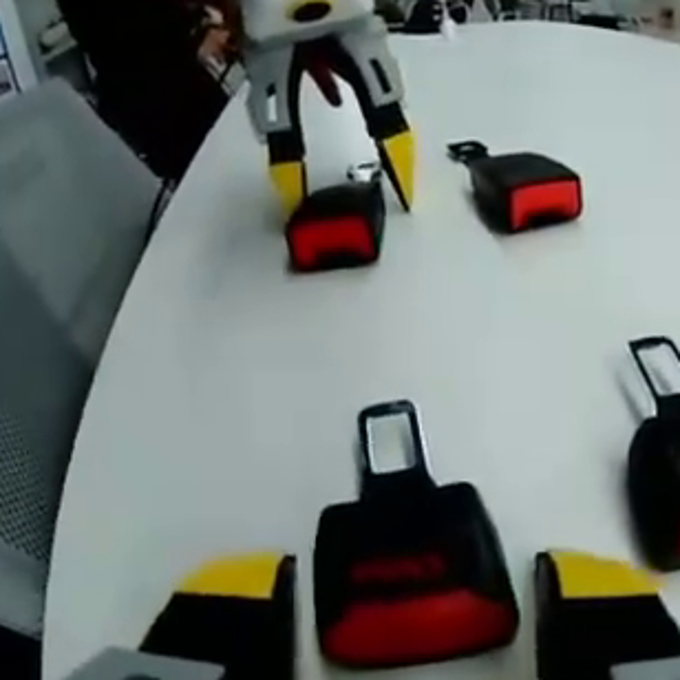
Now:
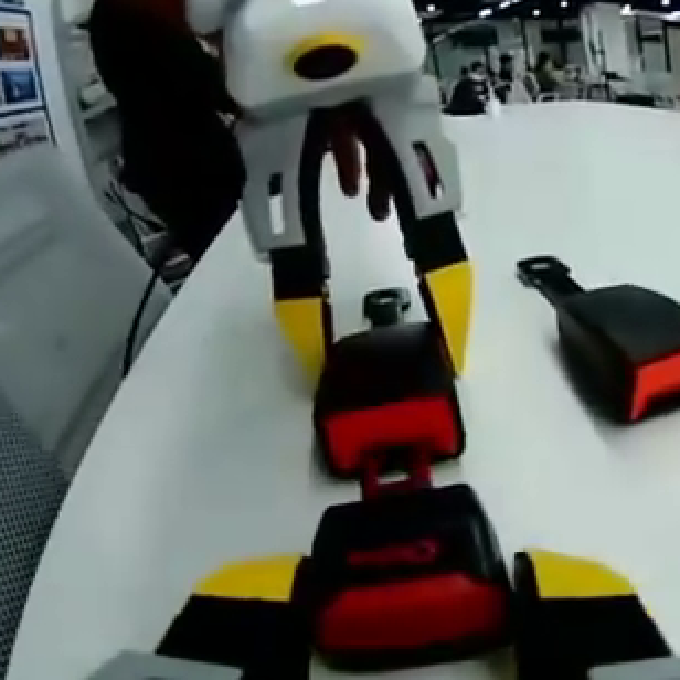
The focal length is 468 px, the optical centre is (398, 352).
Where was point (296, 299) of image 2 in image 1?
[286, 162]
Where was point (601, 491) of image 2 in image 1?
[492, 268]
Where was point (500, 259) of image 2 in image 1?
[436, 140]
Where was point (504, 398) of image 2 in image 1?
[430, 224]
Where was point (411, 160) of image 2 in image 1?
[368, 70]
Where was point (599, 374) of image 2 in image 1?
[493, 203]
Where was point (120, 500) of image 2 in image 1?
[158, 316]
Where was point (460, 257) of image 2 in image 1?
[404, 129]
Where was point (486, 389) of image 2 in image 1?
[424, 221]
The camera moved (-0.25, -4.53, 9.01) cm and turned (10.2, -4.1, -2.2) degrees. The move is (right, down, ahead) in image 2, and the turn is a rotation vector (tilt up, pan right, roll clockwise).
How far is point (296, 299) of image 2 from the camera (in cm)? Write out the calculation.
Match in image 1: (286, 162)
Lens distortion: too large to triangulate
Estimated depth ~ 19.3 cm
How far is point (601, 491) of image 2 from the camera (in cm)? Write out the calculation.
Match in image 1: (492, 268)
Lens distortion: too large to triangulate
Estimated depth ~ 14.0 cm
